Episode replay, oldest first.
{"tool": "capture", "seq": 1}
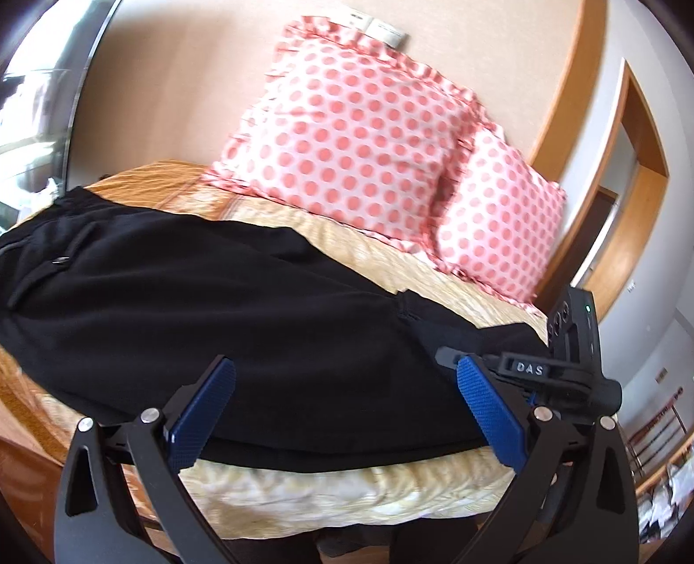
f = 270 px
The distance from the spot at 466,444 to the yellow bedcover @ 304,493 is 13.7 cm.
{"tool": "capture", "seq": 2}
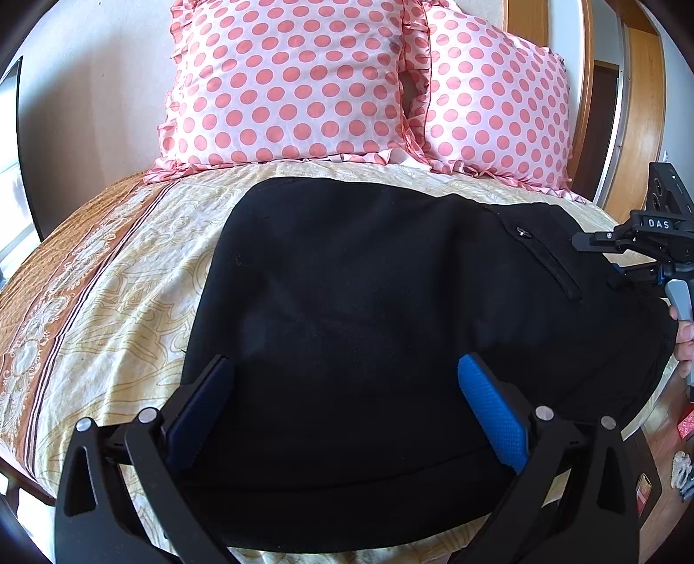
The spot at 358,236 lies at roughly 15.6 cm from the camera.
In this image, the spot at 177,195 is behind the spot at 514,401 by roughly 22.4 cm.
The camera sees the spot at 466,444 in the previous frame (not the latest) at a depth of 17.7 cm.
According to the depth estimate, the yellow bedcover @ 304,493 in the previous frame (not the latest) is 11.7 cm from the camera.
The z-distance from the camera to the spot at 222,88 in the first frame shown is 47.2 cm.
